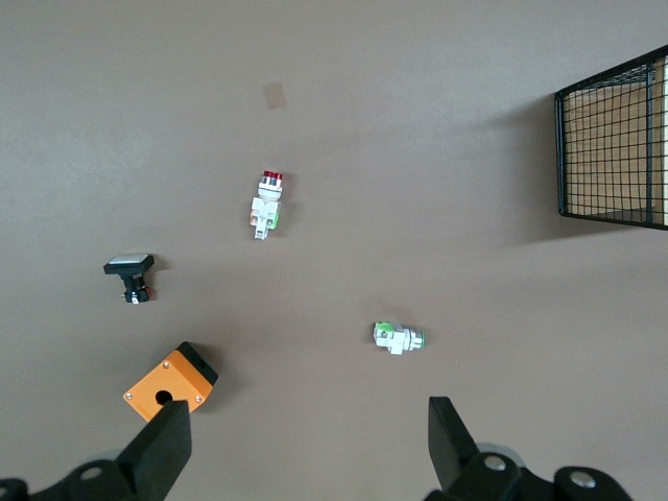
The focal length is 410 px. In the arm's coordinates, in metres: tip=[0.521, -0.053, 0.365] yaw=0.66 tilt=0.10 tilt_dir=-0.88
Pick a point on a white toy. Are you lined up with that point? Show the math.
White toy: pixel (265, 211)
Going straight down, the gripper lands at: (328, 250)
Offset right in the picture ≈ -0.074 m
Offset up in the picture ≈ 0.055 m
Picture right, in the arm's axes = (cos(yaw), sin(yaw)) = (cos(0.66), sin(0.66)) = (0.790, 0.613)
Picture up, in the arm's axes = (-sin(yaw), cos(yaw)) = (-0.613, 0.790)
Move = offset right × picture right + offset up × picture up = -0.074 × (0.790, 0.613) + 0.055 × (-0.613, 0.790) = (-0.092, -0.002) m
New position = tip + move = (0.521, -0.053) + (-0.092, -0.002) = (0.429, -0.055) m
Distance to move = √((-0.092)² + (-0.002)²) = 0.092 m
Lined up (within 0.02 m)? 0.092 ≥ 0.02, so no
